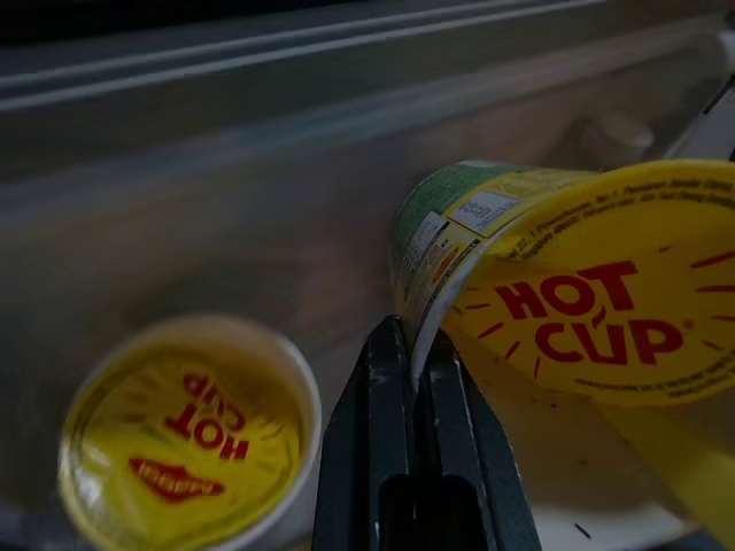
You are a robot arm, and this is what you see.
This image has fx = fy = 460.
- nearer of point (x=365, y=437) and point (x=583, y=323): point (x=365, y=437)
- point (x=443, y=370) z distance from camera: 78 millimetres
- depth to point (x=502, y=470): 65 millimetres
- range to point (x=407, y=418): 71 millimetres
